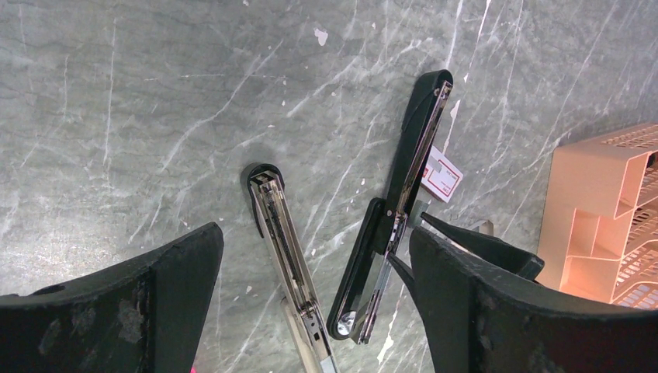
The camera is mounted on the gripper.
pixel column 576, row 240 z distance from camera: 505 millimeters.
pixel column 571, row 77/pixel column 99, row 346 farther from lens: Pixel column 571, row 77.
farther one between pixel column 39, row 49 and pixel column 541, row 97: Pixel column 541, row 97.
